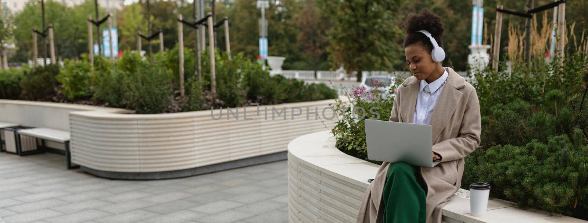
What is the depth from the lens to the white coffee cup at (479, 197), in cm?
244.3
